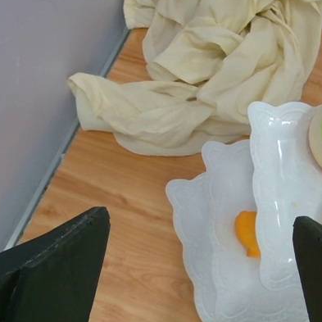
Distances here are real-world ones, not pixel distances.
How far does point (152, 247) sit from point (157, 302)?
2.96 inches

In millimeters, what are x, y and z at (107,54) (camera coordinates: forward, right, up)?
(654, -93, 189)

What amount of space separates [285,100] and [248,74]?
65mm

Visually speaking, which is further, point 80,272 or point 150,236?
point 150,236

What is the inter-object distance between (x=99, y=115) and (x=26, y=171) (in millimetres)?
135

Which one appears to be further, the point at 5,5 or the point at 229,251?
the point at 5,5

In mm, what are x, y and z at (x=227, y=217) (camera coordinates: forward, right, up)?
(370, 71, -60)

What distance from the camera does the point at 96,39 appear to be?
0.62 m

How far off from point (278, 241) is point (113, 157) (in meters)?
0.36

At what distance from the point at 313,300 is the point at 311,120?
0.610 feet

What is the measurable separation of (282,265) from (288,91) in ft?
1.07

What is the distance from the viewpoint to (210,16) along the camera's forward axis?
0.54 meters

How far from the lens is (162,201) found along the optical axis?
527 millimetres

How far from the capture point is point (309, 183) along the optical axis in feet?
0.85

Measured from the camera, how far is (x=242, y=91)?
0.49 metres

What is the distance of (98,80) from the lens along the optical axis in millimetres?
580

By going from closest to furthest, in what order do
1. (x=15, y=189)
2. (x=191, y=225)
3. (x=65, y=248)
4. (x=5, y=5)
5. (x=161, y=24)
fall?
(x=65, y=248) → (x=5, y=5) → (x=191, y=225) → (x=15, y=189) → (x=161, y=24)

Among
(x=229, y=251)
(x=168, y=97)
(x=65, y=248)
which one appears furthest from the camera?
(x=168, y=97)

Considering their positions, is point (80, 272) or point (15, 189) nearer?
point (80, 272)

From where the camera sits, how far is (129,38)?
2.154 feet

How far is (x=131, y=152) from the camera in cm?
56.1

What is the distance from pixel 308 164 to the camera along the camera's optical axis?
265mm

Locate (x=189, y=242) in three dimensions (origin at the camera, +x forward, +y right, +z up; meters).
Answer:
(0.471, 0.039, -0.110)
